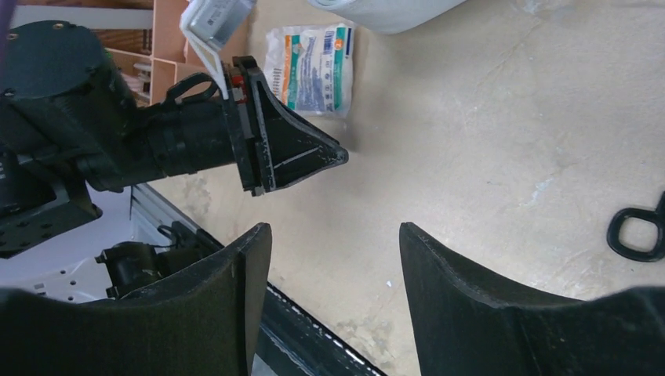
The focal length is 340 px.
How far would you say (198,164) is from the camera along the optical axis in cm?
26.4

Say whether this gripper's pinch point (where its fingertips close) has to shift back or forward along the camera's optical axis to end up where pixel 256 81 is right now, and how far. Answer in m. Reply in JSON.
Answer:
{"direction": "forward", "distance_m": 0.091}

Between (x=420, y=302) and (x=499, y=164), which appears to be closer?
(x=420, y=302)

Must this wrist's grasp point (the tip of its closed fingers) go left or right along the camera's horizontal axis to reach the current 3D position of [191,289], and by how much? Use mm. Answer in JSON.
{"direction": "left", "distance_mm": 31}

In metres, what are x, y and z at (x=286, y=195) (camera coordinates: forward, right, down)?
(0.422, -0.064, 0.002)

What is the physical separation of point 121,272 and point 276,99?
13.35 inches

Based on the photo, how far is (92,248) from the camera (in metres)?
0.701

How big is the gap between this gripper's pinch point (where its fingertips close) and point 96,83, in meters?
0.154

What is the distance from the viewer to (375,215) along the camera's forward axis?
342 mm

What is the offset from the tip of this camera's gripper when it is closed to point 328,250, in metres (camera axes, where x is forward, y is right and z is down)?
(0.238, -0.010, 0.049)

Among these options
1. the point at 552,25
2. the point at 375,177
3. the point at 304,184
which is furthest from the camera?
the point at 304,184

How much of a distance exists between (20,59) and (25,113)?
1.07 inches

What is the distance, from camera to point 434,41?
0.933 feet

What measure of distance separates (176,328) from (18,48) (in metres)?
0.207

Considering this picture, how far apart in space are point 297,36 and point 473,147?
0.234 m

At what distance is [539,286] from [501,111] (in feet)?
0.443

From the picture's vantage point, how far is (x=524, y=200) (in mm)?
254

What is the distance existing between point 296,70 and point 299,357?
35.0 cm

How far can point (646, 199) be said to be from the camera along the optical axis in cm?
21.0

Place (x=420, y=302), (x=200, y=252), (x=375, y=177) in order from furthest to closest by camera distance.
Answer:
(x=200, y=252), (x=375, y=177), (x=420, y=302)

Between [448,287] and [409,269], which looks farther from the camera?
[409,269]

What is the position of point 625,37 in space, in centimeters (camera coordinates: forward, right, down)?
(20.8, 17.7, -9.7)

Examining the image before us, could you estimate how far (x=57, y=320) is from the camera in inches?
1.58

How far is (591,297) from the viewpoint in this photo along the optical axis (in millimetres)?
234

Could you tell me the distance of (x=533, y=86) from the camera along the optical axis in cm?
24.3

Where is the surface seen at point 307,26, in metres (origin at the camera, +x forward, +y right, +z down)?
(0.370, -0.034, -0.183)
